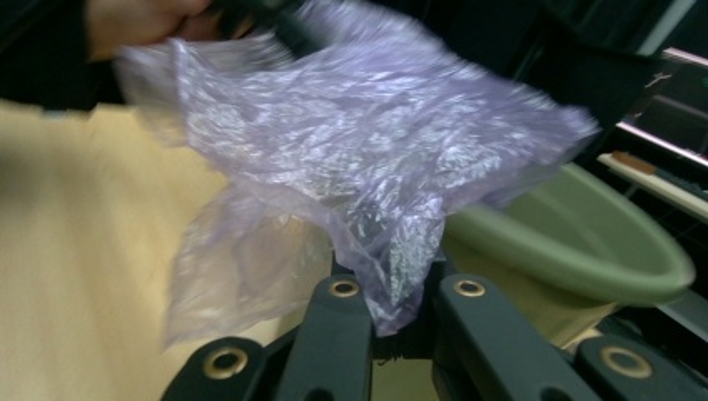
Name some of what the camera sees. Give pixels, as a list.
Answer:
- bag (351, 151)

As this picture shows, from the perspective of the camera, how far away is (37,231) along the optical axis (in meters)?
0.288

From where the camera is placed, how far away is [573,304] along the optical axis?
0.142m

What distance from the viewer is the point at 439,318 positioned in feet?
0.230

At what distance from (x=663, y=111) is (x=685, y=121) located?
0.084 m

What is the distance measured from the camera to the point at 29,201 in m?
0.310

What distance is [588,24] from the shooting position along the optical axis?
1.675m

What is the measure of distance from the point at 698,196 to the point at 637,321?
2.698ft

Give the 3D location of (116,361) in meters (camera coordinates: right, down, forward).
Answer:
(-0.151, 0.103, 0.230)

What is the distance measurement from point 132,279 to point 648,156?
77.08 inches

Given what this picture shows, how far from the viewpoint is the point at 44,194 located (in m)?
0.321

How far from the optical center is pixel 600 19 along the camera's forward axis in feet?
5.420

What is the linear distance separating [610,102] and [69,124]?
177.0 cm

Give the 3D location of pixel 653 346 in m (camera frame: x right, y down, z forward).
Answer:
(1.510, 0.735, 1.811)

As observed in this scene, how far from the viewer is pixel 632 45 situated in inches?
64.43

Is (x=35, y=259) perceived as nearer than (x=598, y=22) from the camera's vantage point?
Yes

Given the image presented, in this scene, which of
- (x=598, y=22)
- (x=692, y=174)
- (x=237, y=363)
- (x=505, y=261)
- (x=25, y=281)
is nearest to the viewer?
(x=237, y=363)

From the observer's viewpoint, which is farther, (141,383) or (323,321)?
(141,383)
